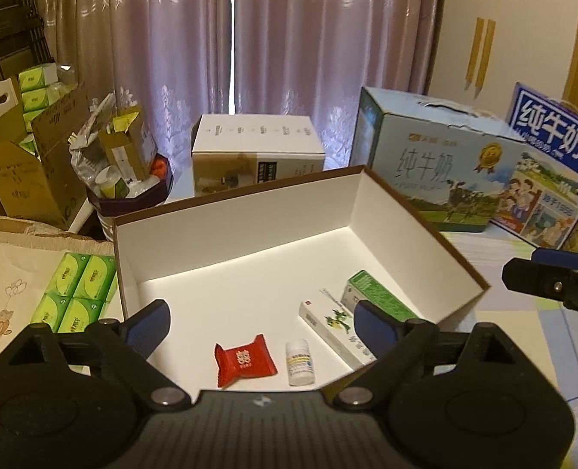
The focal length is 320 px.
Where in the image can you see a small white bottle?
(299, 361)

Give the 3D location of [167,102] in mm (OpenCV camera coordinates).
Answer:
(-563, -624, 1338)

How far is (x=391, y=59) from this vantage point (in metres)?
1.135

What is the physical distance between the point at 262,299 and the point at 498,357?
1.119 feet

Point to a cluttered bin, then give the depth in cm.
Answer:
(125,168), 87.3 cm

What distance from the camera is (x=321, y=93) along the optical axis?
4.324ft

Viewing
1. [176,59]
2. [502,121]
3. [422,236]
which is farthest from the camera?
[176,59]

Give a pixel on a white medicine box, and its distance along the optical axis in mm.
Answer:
(336, 332), 344 mm

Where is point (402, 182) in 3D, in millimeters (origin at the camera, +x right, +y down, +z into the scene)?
(173, -77, 461)

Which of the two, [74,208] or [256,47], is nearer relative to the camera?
[74,208]

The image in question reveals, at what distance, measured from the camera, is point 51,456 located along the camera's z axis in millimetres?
33

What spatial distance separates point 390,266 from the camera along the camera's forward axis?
1.455 feet

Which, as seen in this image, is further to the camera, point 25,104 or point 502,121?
point 25,104

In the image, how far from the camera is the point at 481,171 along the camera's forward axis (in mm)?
445

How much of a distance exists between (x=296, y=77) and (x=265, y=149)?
1.003 meters

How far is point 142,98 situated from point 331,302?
1.402 metres

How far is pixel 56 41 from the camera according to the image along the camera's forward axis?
1084mm

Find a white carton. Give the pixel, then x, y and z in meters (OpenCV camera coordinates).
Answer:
(255, 155), at (-0.043, -0.104, 0.411)

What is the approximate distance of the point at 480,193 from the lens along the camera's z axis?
1.568 ft

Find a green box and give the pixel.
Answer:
(379, 297)

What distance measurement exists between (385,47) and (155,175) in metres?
1.037

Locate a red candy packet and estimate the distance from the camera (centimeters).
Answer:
(244,360), 30.9 centimeters

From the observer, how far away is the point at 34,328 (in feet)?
0.235
